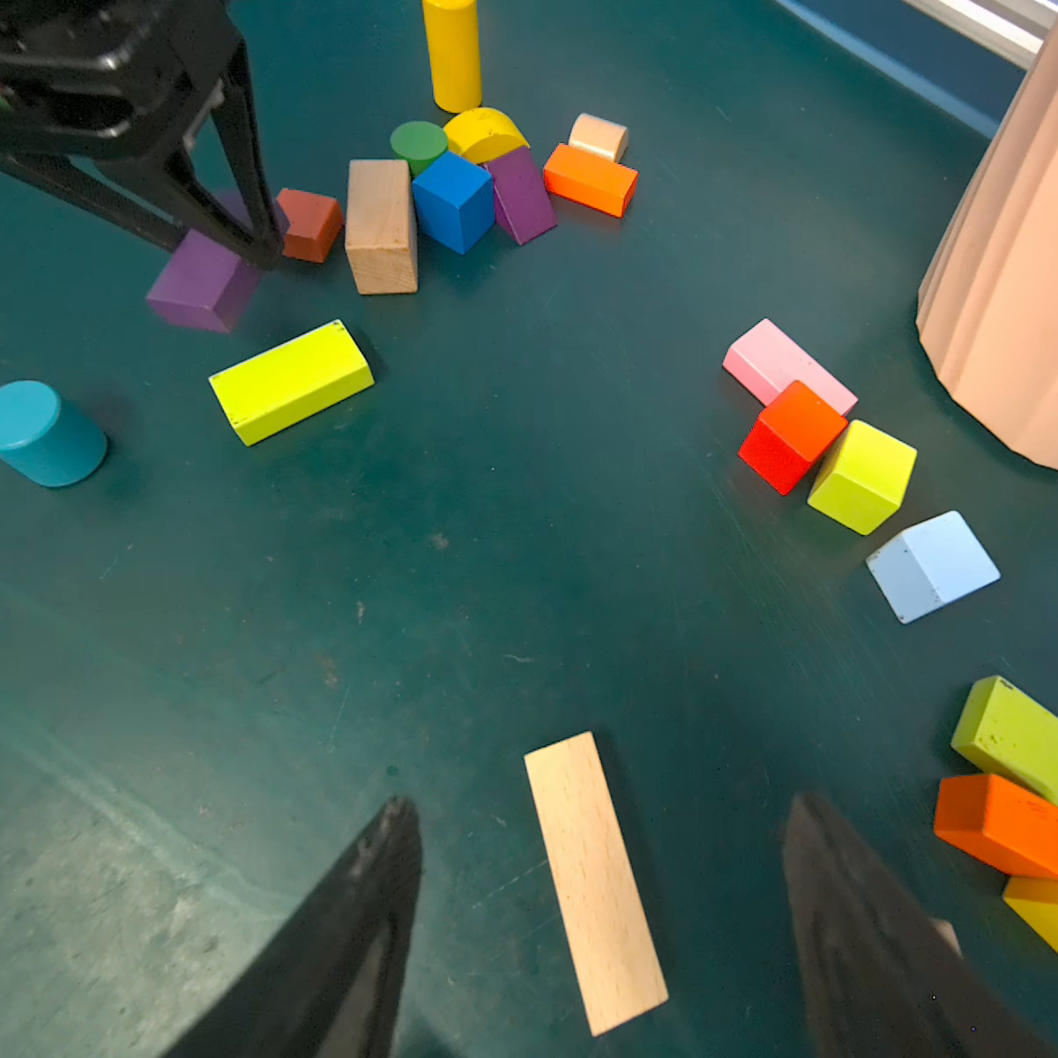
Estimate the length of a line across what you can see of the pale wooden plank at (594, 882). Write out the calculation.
Physical span ≈ 2.5 cm
Opposite edges: (556, 893), (631, 872)
Apparent span = √((631 − 556)² + (893 − 872)²) = 78 px
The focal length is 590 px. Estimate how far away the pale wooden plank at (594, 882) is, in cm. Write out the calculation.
Distance = focal length × physical span ÷ apparent span = 590 × 2.5 ÷ 78 = 18.9 cm
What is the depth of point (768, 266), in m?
0.35
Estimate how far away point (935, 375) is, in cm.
32.5
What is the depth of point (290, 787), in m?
0.21
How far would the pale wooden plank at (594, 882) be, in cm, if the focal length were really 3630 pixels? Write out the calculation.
Distance = focal length × physical span ÷ apparent span = 3630 × 2.5 ÷ 78 = 116.3 cm
